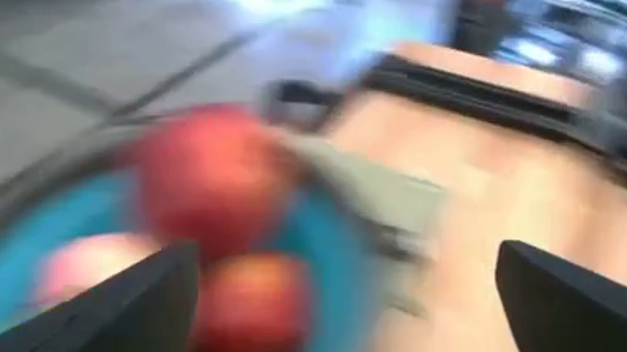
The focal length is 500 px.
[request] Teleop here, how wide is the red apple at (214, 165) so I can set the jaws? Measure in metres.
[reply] Something like 0.074 m.
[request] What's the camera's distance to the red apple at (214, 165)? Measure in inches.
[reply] Looks like 8.7 in.
